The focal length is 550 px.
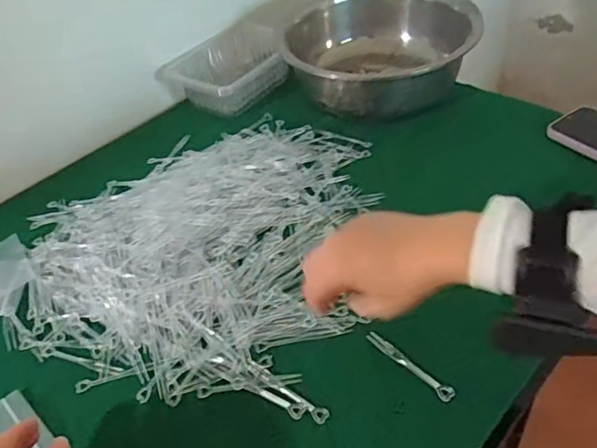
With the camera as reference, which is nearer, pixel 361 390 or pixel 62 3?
pixel 361 390

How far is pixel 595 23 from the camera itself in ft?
4.384

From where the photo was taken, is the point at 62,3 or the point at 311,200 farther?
the point at 62,3

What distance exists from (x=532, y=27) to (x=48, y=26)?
1212 millimetres

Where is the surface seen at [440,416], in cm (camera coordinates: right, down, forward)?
(10.9, 14.7, 42.0)

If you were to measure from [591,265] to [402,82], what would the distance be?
1.385 ft

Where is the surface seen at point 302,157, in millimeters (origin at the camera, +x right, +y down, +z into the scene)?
(5, -81, 667)

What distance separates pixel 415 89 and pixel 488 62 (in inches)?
41.77

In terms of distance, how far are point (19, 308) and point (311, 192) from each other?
1.067 ft

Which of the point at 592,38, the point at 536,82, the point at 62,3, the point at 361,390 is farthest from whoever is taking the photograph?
the point at 536,82

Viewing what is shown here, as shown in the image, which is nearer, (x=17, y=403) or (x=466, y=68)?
(x=17, y=403)

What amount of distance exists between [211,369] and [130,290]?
0.120 metres

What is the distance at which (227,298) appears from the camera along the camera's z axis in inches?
20.31

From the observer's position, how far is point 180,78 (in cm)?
76.6

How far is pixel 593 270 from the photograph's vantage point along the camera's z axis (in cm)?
32.8

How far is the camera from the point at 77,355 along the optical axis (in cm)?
49.5

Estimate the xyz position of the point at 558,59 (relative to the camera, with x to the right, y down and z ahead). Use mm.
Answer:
(702, -443, 1483)

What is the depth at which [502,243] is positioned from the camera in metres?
0.354

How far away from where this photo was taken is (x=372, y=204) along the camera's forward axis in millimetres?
610

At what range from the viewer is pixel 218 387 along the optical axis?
45.6cm

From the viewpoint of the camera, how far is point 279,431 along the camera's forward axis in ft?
1.398

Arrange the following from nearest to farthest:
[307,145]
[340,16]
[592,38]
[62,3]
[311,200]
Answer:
[311,200]
[307,145]
[340,16]
[62,3]
[592,38]

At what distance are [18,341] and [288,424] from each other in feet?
0.889
